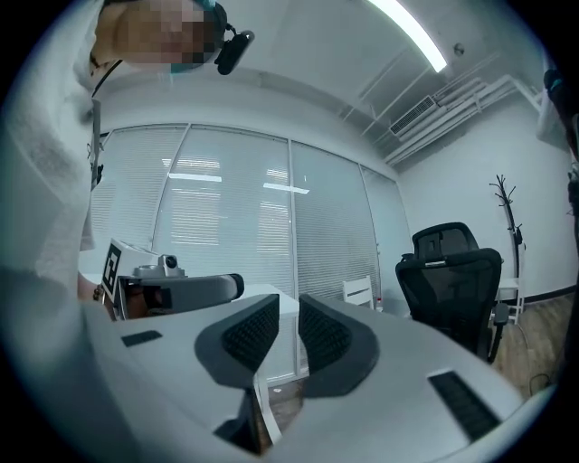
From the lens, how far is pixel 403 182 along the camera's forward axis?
2.21 metres

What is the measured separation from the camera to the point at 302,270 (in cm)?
106.5

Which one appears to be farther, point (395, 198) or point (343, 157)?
point (395, 198)

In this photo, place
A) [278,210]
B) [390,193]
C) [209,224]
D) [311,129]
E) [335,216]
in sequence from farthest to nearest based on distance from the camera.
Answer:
[390,193]
[311,129]
[335,216]
[278,210]
[209,224]

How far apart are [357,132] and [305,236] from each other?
7.859 feet

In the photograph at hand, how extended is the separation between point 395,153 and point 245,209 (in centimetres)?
280.5

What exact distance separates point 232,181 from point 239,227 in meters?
0.41

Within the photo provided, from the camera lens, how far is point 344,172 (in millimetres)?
1626

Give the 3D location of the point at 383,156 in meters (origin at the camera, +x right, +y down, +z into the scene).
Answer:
(1.862, -1.371, 2.302)

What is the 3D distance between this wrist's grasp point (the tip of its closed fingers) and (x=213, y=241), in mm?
976

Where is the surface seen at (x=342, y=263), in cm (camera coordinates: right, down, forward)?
(48.9, 36.6, 122.9)

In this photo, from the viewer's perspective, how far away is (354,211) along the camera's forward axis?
1.48 m

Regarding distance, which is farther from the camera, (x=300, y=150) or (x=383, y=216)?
(x=383, y=216)

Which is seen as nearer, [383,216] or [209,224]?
[209,224]

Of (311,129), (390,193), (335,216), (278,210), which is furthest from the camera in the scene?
(390,193)

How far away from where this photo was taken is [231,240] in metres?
0.96

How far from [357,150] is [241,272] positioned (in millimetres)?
2341

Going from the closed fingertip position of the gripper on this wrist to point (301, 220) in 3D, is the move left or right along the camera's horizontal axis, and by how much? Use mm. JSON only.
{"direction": "right", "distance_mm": 103}

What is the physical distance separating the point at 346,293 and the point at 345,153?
178.1cm

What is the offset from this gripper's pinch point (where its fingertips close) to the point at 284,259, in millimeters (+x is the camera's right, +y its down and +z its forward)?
(-41, 218, 961)

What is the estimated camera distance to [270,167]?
1.25 metres

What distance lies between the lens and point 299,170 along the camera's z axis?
1345 mm

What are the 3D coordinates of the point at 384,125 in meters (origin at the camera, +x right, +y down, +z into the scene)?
(1.830, -1.937, 2.008)

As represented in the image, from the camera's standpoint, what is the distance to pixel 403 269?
1.851 feet

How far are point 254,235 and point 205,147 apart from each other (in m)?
0.95

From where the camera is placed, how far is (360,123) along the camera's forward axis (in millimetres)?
2096

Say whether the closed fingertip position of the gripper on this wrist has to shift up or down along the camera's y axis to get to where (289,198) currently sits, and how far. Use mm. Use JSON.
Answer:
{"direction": "up", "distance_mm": 291}
